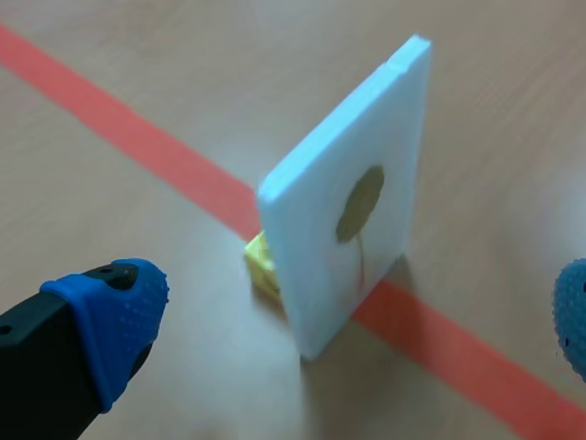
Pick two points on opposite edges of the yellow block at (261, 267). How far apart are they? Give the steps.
Actual size ≈ 2.2 cm
Opposite edges: (251, 239), (272, 299)
Apparent size = √((272 - 251)² + (299 - 239)²) = 64 px
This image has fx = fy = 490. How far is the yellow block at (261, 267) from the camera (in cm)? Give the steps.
Distance from the camera = focal length · actual size / apparent size = 490 · 2.2 / 64 = 16.8 cm
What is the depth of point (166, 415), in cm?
14.6
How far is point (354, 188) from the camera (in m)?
0.11
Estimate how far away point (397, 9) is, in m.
0.24
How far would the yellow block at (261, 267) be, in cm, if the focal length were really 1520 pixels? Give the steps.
Distance from the camera = focal length · actual size / apparent size = 1520 · 2.2 / 64 = 52.3 cm
